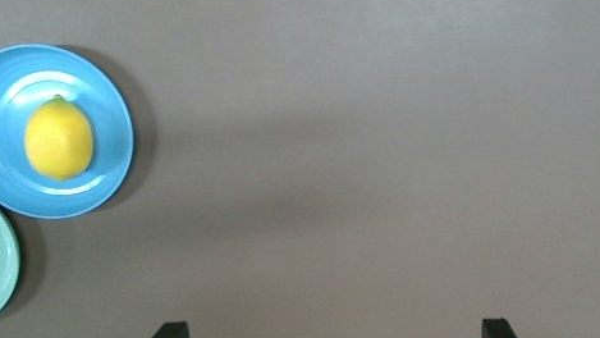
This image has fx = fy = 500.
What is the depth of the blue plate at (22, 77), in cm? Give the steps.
Physical size ≈ 19.8 cm
Edge pixels: (45, 45), (45, 218)
Apparent size = 218 − 45 = 173 px
Distance from the camera = focal length × physical size / apparent size = 500 × 19.8 / 173 = 57.2 cm
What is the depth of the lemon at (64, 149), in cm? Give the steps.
Physical size ≈ 7.8 cm
Edge pixels: (37, 109), (80, 173)
Apparent size = √((80 − 37)² + (173 − 109)²) = 77 px
Distance from the camera = focal length × physical size / apparent size = 500 × 7.8 / 77 = 50.6 cm
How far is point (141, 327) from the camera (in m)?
0.621
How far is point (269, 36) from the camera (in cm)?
55.6
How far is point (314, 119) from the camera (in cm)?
57.5
